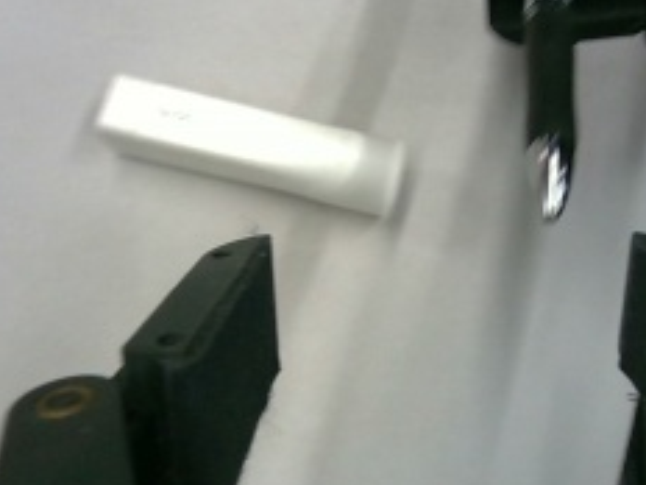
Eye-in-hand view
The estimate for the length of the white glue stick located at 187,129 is 8.9 cm.
